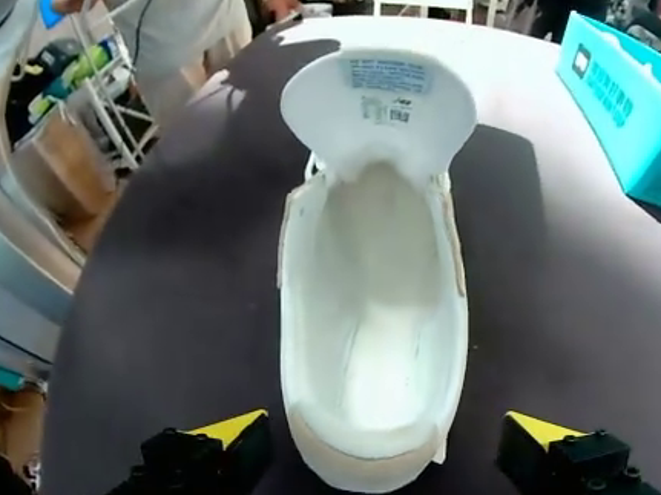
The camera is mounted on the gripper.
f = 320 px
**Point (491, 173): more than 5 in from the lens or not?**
Yes.

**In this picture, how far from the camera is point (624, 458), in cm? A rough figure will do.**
Somewhere near 4 cm.

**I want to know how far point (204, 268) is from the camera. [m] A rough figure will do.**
About 0.28 m from the camera.

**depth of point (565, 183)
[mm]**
It's roughly 280 mm from the lens.

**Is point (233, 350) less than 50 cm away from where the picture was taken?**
Yes.

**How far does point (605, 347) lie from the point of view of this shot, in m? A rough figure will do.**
0.18 m.

